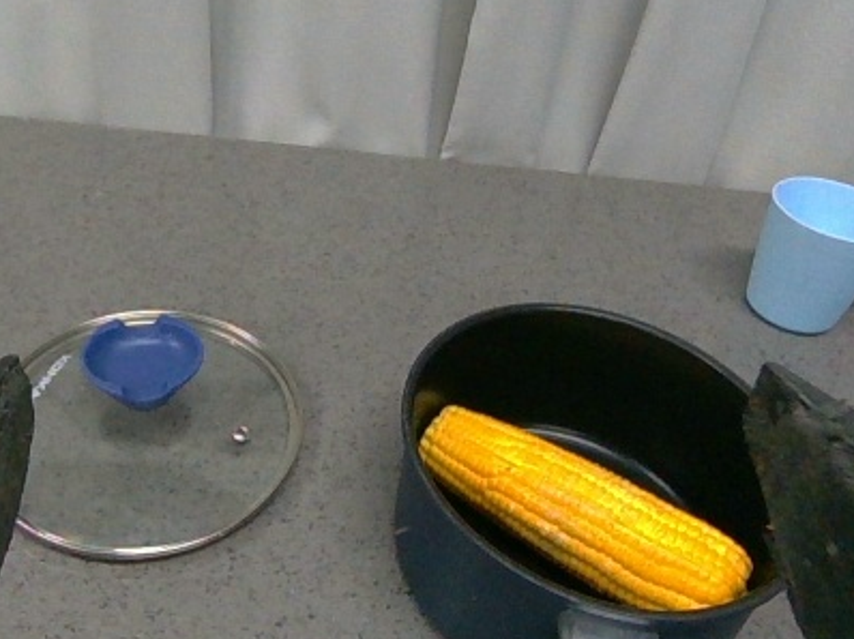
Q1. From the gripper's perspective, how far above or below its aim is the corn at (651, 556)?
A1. From the hand camera's perspective, the corn is offset from the gripper centerline by 0.21 m down.

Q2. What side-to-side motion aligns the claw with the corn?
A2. Measured left/right from the fingertips, the corn sits 0.13 m to the right.

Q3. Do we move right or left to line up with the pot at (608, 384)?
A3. To bring the tool in line with the pot, nudge it right.

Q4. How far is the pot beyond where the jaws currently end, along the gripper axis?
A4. In the gripper's forward direction, the gap from the tips to the pot measures 0.26 m.

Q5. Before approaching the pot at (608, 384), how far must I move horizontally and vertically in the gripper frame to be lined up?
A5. To center the pot at (608, 384) on the tool axis, the gripper moves 0.15 m to the right and 0.22 m down.

